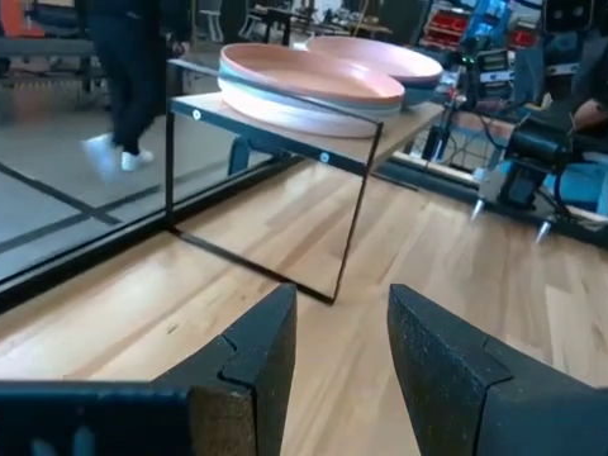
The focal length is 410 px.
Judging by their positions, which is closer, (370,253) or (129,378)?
(129,378)

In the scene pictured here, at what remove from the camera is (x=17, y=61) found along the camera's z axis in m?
3.56

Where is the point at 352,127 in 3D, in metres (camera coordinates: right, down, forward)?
(0.041, -0.084, 0.343)

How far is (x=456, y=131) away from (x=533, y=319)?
1.45 meters

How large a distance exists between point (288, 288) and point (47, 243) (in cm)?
210.9

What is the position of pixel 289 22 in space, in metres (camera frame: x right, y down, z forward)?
(-0.153, -2.194, 4.373)

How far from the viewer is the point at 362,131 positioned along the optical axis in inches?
13.71

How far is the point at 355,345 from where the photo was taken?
352 mm

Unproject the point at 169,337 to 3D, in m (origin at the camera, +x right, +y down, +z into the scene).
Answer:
(-0.106, 0.086, 0.322)

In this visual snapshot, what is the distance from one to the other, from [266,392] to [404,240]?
504 millimetres

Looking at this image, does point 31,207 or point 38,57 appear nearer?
point 31,207

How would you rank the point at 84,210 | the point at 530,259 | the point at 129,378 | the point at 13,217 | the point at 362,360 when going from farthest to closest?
the point at 84,210 → the point at 13,217 → the point at 530,259 → the point at 362,360 → the point at 129,378

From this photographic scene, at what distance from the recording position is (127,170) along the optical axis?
2.73m

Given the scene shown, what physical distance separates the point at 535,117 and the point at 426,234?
27.6 cm

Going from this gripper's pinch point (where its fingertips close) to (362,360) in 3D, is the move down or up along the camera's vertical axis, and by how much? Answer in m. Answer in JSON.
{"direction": "down", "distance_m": 0.090}

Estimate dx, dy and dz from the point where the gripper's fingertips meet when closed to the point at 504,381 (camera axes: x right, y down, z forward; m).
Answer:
(0.017, 0.002, -0.051)

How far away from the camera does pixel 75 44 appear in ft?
11.43

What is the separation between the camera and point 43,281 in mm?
339

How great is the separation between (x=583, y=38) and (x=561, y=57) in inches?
0.99

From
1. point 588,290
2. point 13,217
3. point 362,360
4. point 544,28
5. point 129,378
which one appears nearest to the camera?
point 129,378

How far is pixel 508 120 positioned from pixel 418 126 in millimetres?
1362

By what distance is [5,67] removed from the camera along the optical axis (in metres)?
3.44

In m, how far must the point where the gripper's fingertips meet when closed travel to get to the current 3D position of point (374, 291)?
0.33

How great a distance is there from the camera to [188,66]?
361 millimetres

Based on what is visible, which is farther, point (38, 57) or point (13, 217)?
point (38, 57)

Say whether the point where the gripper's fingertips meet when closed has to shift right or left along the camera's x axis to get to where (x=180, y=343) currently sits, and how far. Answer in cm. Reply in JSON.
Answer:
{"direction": "left", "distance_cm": 10.8}

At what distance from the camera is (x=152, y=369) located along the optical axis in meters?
0.29
